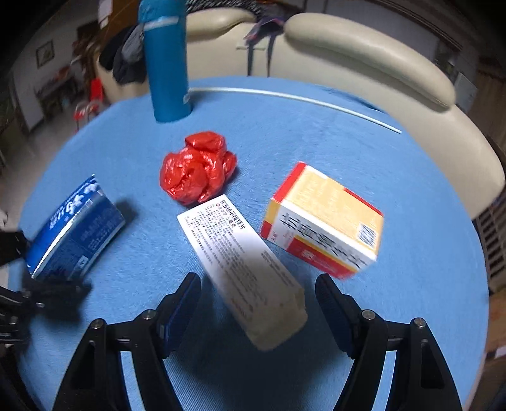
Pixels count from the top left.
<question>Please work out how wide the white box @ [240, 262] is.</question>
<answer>A gripper closing on the white box @ [240, 262] needs an opening of about 4 centimetres.</answer>
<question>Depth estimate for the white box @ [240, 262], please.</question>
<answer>The white box @ [240, 262] appears at a camera distance of 13 centimetres.</answer>
